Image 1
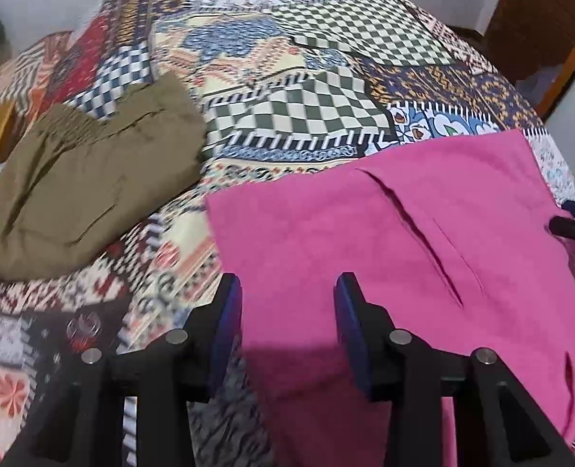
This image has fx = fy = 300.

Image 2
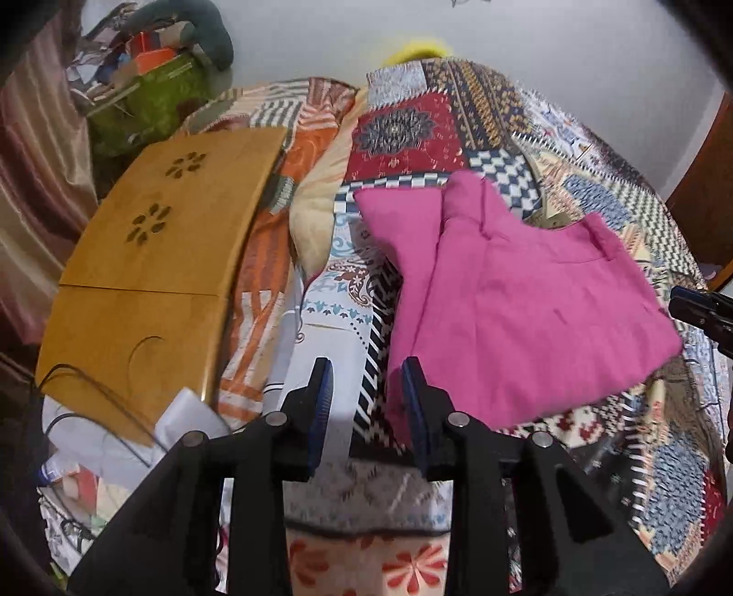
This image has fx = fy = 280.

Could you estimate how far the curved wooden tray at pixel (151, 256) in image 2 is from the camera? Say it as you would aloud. Two hundred sixty-six millimetres.
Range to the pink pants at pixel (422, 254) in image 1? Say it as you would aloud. One hundred thirty-nine millimetres.
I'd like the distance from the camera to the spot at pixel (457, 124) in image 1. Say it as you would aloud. Two hundred fifty-three millimetres.
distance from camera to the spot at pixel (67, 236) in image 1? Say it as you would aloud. One hundred eighty-five millimetres.
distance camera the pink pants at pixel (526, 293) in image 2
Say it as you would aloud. One hundred forty-nine millimetres.
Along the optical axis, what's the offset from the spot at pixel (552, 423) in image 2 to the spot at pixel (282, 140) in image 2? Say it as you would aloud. Two hundred fifty-seven millimetres.
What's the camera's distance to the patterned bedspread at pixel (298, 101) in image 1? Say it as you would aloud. Two hundred twenty-five millimetres.
